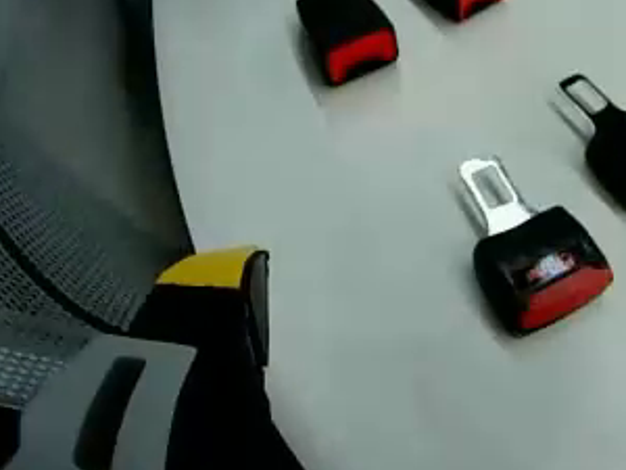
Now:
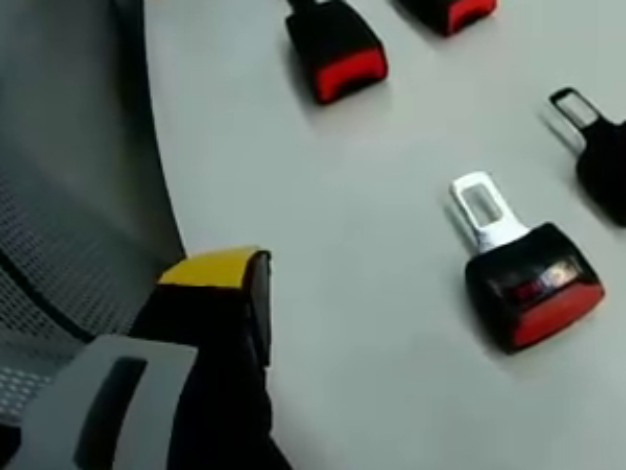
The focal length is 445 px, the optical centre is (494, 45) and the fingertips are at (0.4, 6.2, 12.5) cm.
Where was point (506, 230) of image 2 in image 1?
[514, 214]
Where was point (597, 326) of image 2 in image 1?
[605, 312]
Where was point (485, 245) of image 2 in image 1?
[493, 228]
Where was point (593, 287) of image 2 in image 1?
[602, 271]
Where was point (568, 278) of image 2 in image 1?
[577, 262]
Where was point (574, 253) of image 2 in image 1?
[583, 237]
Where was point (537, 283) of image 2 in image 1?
[545, 265]
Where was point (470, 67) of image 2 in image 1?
[480, 52]
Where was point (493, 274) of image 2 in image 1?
[501, 256]
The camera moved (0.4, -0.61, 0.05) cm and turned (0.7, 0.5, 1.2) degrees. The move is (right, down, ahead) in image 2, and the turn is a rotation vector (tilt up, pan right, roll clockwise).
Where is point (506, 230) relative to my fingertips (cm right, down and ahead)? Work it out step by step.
In image 1: (514, 214)
Lens distortion: too large to triangulate
Estimated depth ≈ 20.5 cm
Right of the camera ≈ 0.6 cm
Down from the camera ≈ 9.1 cm
Offset = (right, down, depth) - fingertips = (0.6, 9.1, 20.5) - (0.4, 6.2, 12.5) = (0.2, 2.9, 8.0) cm
Would closing now pinch that exact spot? no
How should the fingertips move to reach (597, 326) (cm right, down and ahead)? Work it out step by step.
In image 1: (605, 312)
Lens distortion: large, but it mostly cancels out here
With the camera's turn undone = (605, 312) rotated by (-0.7, -0.5, -1.2) degrees = (607, 316)
Shift in x = 607 - 597 = 10 px
Pixels from centre = 607 - 494 = 113 px
Depth = (focal length · move right - pixels from centre · move ahead) / shift = (445 · 0.4 - 113 · 0.05) / 10 = (178 - 5.65) / 10 = 172.35 / 10 = 17.2 cm
Right of the camera ≈ 4.8 cm
Down from the camera ≈ 13.0 cm
Offset = (right, down, depth) - fingertips = (4.8, 13.0, 17.2) - (0.4, 6.2, 12.5) = (4.4, 6.8, 4.7) cm
Would closing now pinch that exact spot? no
